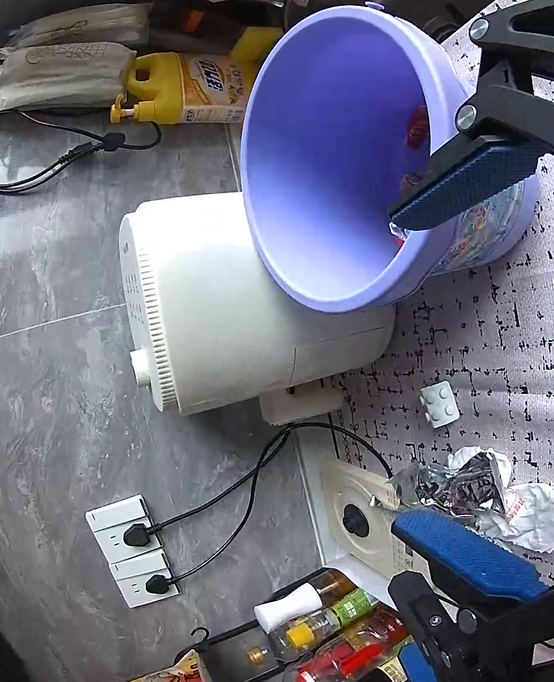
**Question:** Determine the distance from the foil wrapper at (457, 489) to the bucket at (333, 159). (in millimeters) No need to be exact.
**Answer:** 321

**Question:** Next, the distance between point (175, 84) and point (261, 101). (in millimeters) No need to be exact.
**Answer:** 314

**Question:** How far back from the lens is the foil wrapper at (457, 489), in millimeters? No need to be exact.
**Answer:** 289

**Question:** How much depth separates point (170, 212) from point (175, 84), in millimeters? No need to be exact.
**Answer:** 157

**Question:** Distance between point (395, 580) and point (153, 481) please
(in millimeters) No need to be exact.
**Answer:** 404

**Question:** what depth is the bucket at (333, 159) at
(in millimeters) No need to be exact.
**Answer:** 287

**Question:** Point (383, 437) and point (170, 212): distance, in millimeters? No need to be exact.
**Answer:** 362

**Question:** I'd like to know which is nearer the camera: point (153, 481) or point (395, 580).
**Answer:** point (395, 580)

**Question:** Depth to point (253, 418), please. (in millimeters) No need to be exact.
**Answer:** 533

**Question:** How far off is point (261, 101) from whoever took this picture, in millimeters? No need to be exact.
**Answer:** 235

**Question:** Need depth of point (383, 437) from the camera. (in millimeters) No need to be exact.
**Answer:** 443

